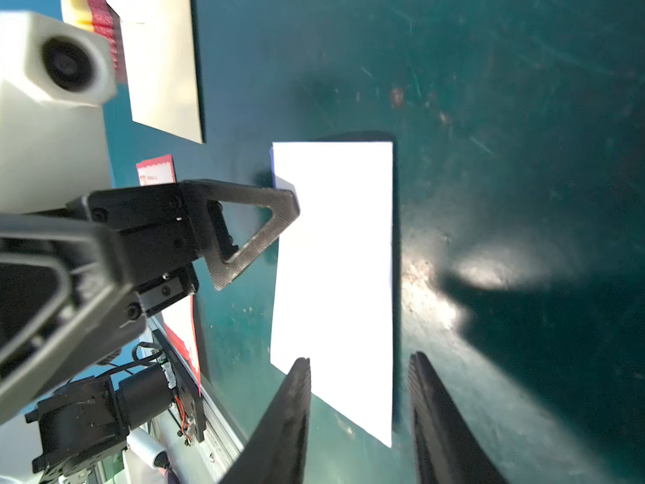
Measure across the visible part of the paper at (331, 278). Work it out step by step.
Real size ≈ 13.6 cm
Edges: (331, 143), (331, 406)
Size in pixels = 406 - 143 = 263 px
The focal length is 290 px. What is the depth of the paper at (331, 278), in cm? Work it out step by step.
Depth = focal length * real size / size in pixels = 290 * 13.6 / 263 = 15.0 cm
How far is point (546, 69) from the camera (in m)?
0.073
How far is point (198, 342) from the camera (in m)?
0.325
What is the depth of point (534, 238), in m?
0.082
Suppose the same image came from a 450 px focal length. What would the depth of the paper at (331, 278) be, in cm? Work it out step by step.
Depth = focal length * real size / size in pixels = 450 * 13.6 / 263 = 23.3 cm
